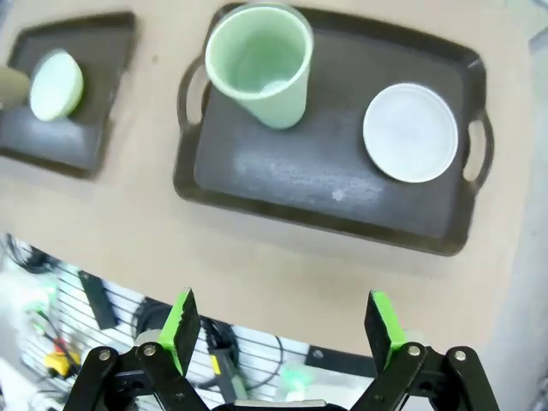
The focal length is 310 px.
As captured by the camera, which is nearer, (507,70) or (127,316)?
(507,70)

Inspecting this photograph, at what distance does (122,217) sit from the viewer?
441mm

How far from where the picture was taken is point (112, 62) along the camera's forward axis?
42.7 centimetres

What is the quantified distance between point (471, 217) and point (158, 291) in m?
0.449

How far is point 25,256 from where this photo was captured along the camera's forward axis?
620 mm

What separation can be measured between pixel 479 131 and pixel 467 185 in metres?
0.080

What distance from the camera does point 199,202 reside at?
391mm

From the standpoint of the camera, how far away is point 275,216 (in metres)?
0.380

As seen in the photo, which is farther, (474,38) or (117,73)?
(117,73)

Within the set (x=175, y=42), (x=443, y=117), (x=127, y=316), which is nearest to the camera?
(x=443, y=117)

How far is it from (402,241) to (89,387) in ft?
1.175

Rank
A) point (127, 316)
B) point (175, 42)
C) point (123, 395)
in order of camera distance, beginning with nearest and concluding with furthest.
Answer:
point (123, 395) → point (175, 42) → point (127, 316)

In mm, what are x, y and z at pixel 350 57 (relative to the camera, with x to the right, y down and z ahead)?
(101, -206, 376)

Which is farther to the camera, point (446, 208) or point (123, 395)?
point (446, 208)

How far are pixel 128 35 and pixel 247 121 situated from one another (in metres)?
0.271

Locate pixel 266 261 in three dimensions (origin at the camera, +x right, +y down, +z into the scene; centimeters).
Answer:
(-1.1, 6.6, 41.0)

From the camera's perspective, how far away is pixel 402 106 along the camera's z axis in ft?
1.171

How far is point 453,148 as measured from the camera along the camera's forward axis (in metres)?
0.314

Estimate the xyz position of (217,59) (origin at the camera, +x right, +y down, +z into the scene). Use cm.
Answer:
(-5.1, -13.5, 25.3)

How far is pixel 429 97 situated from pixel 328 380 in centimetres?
51.5

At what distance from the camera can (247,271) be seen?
41.5 cm

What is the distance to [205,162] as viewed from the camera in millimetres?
411

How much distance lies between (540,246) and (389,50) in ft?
4.375
